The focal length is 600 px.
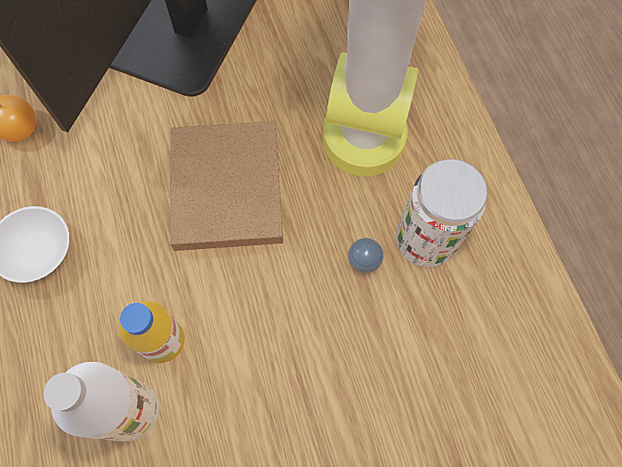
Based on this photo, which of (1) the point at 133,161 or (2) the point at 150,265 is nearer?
(2) the point at 150,265

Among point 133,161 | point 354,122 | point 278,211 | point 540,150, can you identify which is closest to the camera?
point 354,122

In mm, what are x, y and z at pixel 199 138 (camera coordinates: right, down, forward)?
(-143, -122, 777)

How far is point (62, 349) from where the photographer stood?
2.316ft

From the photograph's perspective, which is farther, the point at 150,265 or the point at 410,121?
the point at 410,121

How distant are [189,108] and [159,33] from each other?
12.5cm

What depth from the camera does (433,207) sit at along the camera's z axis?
610mm

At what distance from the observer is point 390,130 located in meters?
0.688

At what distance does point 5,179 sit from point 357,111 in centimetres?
46.3

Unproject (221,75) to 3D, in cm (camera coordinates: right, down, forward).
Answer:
(-12.4, -21.9, 84.0)

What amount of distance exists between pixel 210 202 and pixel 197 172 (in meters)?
0.045

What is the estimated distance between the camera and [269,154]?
0.770m

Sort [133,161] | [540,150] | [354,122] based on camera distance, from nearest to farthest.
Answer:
1. [354,122]
2. [133,161]
3. [540,150]

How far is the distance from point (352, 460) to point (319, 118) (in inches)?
17.08

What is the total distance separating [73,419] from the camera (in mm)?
518

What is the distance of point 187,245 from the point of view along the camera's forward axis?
0.734 m

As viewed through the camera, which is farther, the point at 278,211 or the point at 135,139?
the point at 135,139

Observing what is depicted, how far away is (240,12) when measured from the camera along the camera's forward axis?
86.6cm

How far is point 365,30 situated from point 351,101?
16.9 centimetres

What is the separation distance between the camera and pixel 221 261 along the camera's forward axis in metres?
0.746

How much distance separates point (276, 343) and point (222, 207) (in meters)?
0.178

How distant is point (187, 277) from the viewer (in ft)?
2.421

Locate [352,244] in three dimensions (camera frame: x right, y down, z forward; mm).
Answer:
(50, 13, 726)
